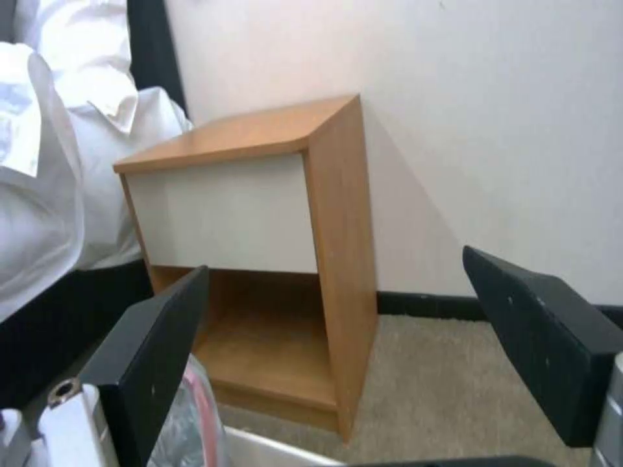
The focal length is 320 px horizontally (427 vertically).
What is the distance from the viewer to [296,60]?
0.73m

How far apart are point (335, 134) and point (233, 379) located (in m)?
0.45

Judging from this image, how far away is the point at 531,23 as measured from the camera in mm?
570

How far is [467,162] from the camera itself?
0.68 m

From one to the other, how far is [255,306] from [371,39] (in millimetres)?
573

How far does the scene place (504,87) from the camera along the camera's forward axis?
613 mm

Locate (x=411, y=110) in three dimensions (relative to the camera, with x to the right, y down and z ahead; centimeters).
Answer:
(21.6, -20.2, 68.3)

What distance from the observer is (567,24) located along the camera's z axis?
0.55 m

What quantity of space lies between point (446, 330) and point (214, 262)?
0.56 m

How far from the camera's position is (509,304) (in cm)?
9.8

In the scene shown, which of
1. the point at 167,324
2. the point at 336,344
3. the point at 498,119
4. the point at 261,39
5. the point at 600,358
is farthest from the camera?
the point at 261,39

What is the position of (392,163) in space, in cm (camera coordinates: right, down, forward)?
(18.5, -12.3, 73.2)

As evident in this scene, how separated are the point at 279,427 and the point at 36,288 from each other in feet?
1.51

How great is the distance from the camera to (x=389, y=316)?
0.85 metres

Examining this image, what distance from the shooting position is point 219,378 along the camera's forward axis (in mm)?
692

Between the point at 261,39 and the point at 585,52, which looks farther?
the point at 261,39

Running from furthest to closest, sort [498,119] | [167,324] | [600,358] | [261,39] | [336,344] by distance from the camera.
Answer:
[261,39] → [498,119] → [336,344] → [167,324] → [600,358]

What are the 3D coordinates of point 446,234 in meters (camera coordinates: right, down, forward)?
(0.316, 0.000, 0.739)

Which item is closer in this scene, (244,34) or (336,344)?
(336,344)

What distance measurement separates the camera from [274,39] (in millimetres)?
737

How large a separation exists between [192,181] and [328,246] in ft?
0.79

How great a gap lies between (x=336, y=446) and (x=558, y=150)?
614 mm

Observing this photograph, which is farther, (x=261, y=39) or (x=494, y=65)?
(x=261, y=39)
